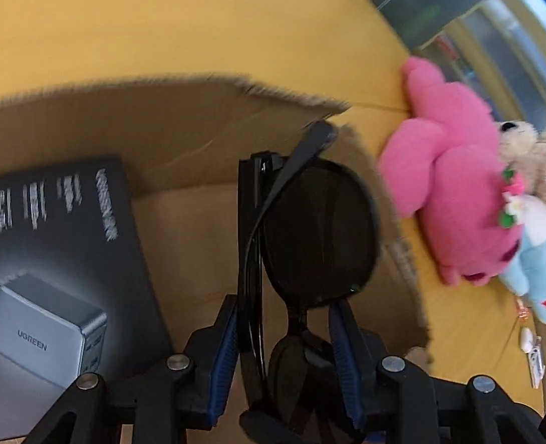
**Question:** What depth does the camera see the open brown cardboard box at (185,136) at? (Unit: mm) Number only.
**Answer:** 142

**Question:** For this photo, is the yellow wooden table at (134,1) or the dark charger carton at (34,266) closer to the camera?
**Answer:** dark charger carton

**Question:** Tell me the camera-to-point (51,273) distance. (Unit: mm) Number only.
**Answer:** 93

